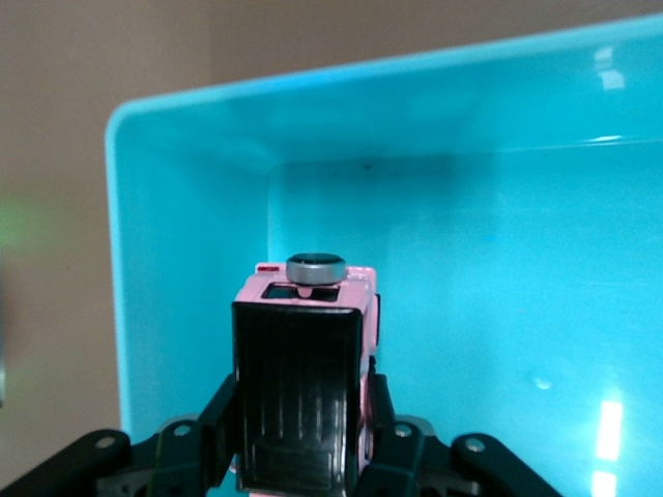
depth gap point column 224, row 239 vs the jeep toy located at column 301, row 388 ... 7.7 centimetres
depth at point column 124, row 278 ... 15.3 centimetres
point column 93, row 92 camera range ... 29.2 centimetres
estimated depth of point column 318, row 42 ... 22.3 centimetres
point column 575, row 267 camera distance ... 18.3 centimetres
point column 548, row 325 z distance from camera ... 18.9 centimetres
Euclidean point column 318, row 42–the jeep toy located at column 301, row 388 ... 18.7 centimetres
